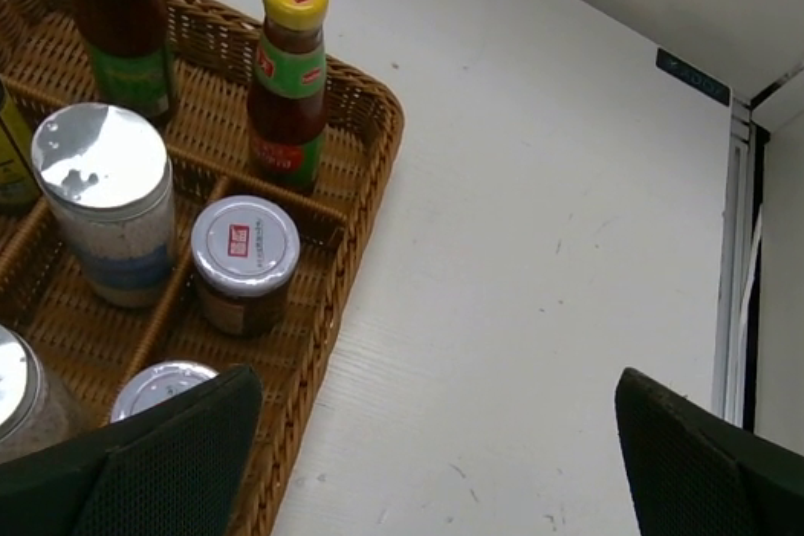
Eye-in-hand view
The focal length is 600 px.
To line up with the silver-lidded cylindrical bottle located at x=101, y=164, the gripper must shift left.
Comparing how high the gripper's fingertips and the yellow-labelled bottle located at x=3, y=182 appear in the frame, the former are lower.
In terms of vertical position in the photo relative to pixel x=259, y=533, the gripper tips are further up.
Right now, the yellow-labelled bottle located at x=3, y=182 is 14 in from the gripper tips.
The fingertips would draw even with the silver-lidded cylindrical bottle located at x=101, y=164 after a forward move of 6 in.
